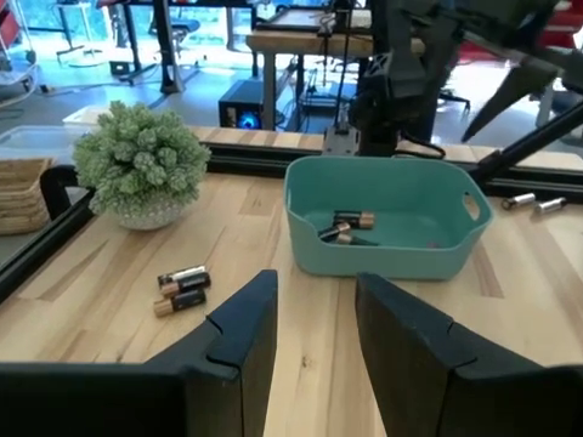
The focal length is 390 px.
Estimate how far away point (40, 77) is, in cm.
384.4
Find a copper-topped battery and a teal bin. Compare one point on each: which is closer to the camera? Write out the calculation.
Copper-topped battery: at (198, 281), depth ≈ 39.2 cm
Teal bin: at (422, 194), depth ≈ 49.1 cm
Depths: 39.2 < 49.1
Answer: copper-topped battery
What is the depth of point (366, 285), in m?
0.095
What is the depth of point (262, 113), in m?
2.076
